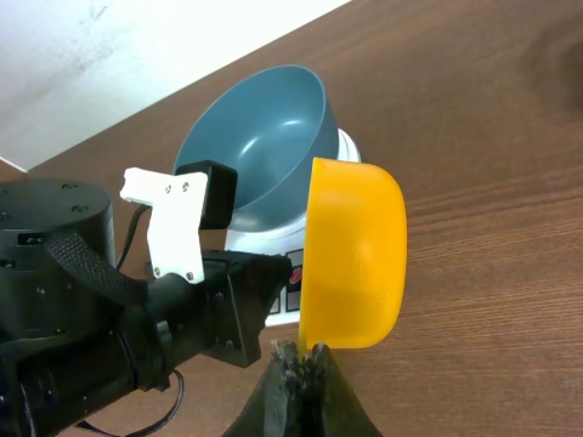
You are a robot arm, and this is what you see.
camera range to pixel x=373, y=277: 0.10 m
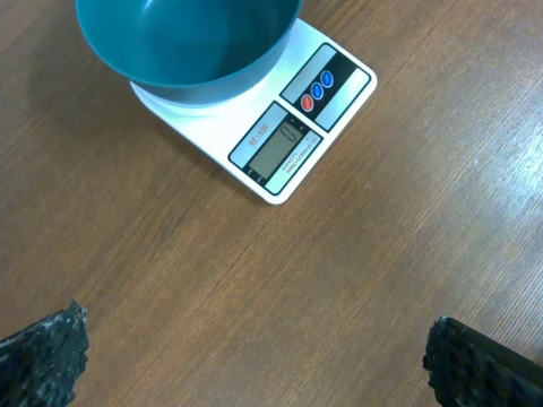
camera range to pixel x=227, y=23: 0.33 m
